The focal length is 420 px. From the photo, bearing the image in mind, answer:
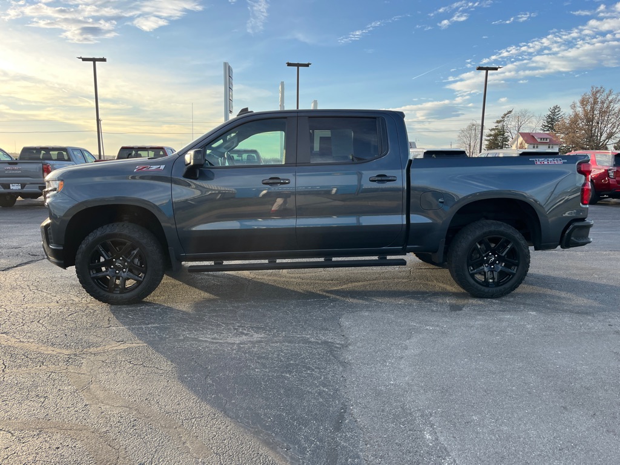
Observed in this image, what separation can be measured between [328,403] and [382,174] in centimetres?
252

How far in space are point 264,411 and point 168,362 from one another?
1.02 meters

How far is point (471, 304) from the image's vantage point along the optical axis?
448 cm

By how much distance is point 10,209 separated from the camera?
43.6ft

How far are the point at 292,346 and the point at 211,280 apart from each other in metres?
2.33

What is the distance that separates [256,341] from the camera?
3.55m

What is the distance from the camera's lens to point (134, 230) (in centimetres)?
431

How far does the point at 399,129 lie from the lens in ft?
15.0

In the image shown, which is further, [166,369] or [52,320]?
[52,320]

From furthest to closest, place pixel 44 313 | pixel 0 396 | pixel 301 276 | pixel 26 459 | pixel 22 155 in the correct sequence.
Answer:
pixel 22 155
pixel 301 276
pixel 44 313
pixel 0 396
pixel 26 459

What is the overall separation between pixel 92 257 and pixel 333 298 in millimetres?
2575

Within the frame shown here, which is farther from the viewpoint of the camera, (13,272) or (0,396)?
(13,272)

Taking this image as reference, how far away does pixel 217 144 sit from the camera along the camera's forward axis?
14.4 feet

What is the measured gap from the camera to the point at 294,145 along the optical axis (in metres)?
4.43

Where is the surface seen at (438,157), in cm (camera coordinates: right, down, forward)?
(143, -84, 471)

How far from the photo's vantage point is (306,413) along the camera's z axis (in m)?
2.54

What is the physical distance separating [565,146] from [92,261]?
65509 millimetres

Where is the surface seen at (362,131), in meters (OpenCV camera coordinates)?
(0.57, -1.10, 4.55)

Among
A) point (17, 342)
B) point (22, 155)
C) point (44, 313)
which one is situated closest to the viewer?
point (17, 342)

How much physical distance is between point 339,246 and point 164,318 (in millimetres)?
1919

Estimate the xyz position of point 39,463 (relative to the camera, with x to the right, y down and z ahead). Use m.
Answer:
(-1.36, 1.16, 2.12)

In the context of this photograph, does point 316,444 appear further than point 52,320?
No

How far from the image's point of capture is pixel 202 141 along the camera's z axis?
4344 millimetres
